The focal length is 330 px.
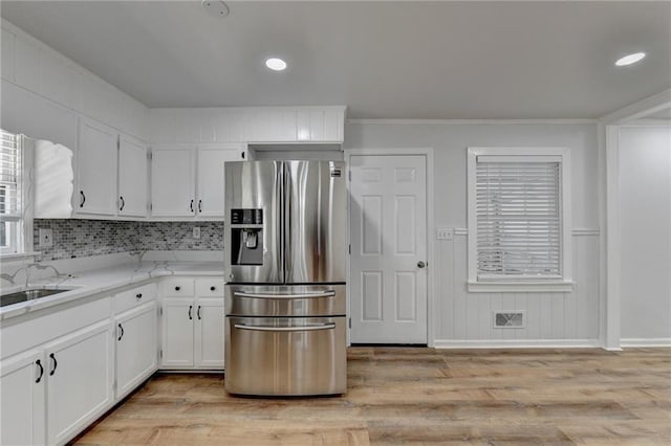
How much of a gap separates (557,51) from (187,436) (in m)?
3.32

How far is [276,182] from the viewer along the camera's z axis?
7.93ft

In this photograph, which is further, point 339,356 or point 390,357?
point 390,357

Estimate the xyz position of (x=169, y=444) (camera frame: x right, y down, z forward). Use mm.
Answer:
(-982, 1310, 1929)

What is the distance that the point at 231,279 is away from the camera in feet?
8.04

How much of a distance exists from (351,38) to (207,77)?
116cm

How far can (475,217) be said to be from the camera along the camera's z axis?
3439 millimetres

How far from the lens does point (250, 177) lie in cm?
243

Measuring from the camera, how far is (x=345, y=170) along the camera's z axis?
2465mm

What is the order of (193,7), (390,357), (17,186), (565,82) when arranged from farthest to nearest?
1. (390,357)
2. (565,82)
3. (17,186)
4. (193,7)

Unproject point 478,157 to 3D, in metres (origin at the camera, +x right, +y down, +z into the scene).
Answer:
(1.52, -0.69, 3.46)

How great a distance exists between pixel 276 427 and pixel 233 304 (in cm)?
88

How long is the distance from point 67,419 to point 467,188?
11.8 feet

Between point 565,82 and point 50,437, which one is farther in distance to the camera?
point 565,82

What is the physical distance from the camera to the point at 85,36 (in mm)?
1894

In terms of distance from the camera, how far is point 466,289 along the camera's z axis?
3445 mm

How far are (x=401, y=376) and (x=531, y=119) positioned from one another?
2898 millimetres

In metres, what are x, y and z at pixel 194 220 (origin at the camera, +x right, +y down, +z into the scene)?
(-1.32, -0.02, 3.05)

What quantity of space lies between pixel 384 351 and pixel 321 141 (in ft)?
7.11

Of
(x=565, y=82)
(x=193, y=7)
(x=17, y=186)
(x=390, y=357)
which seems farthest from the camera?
(x=390, y=357)

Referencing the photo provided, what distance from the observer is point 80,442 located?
1.93 metres

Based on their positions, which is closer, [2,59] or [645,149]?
[2,59]

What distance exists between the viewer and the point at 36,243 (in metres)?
2.22
